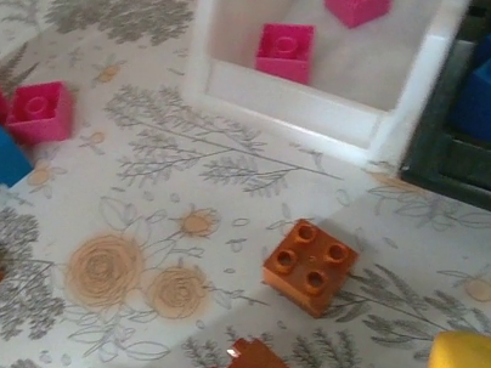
Prompt: For the orange-brown brick located at (309, 267), is its width over 3 inches? Reply YES or NO.
Response: NO

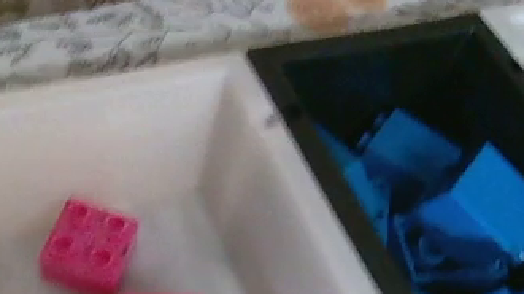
Prompt: For the magenta-pink lego located at (88, 248), is its width over 2.3 inches? Reply YES or NO.
Response: NO

